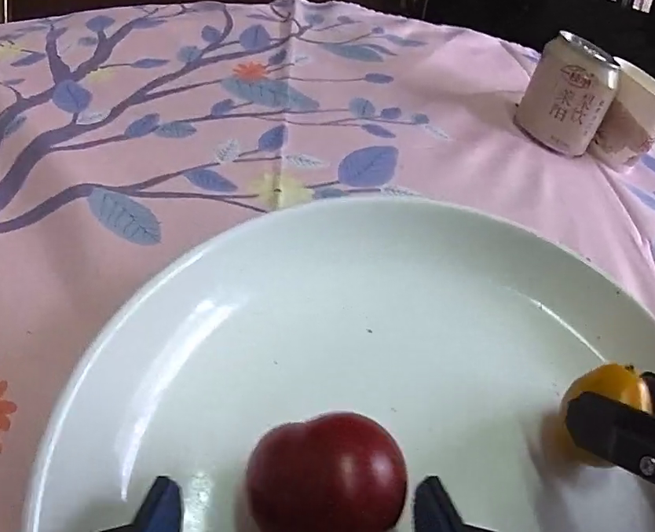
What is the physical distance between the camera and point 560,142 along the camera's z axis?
0.342 metres

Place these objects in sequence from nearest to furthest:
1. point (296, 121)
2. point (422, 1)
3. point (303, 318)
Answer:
point (303, 318) < point (296, 121) < point (422, 1)

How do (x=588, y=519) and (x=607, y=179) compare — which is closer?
(x=588, y=519)

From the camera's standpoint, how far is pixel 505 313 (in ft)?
0.634

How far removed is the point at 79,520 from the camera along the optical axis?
9.5 centimetres

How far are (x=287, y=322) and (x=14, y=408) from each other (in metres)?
0.102

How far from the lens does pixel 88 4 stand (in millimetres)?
818

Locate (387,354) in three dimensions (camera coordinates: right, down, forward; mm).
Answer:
(22, 32, 173)

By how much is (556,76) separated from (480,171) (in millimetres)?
117

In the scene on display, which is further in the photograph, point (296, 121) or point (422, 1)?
point (422, 1)

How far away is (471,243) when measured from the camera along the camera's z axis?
0.646 feet

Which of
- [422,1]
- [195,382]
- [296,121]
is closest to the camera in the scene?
[195,382]

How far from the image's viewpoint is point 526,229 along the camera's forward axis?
0.653 feet

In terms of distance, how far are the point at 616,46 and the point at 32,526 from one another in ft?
4.470

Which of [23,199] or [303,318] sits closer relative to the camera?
[303,318]

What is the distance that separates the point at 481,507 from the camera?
0.455 feet

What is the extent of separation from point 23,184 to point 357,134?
0.631ft

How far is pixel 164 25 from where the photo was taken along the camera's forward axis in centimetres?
37.0

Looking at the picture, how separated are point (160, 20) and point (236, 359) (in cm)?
35.8

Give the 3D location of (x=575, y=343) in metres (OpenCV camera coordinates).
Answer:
(0.108, 0.029, 0.189)

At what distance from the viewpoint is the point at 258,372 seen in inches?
6.00

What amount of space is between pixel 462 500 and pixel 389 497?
52 millimetres

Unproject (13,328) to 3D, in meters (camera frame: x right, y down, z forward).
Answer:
(-0.119, 0.019, 0.156)
